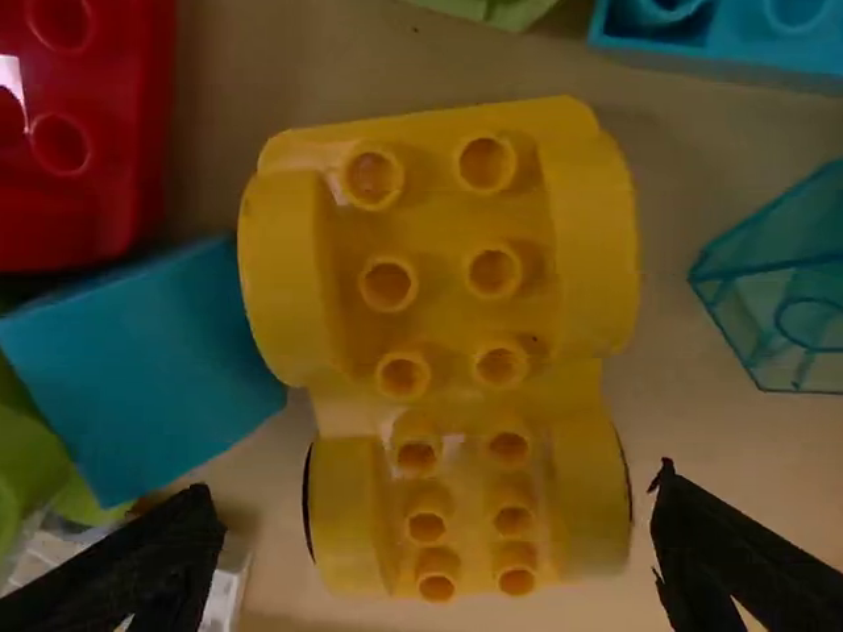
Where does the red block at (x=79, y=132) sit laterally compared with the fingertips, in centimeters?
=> left by 5.3cm
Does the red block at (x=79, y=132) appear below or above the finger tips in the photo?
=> above
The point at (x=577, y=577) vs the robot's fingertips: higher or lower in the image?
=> lower
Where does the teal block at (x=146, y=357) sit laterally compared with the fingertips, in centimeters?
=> left by 4.5cm
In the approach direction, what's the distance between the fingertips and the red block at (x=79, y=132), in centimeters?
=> 1.0cm
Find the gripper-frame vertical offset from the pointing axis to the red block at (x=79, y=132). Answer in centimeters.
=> up by 6.5cm
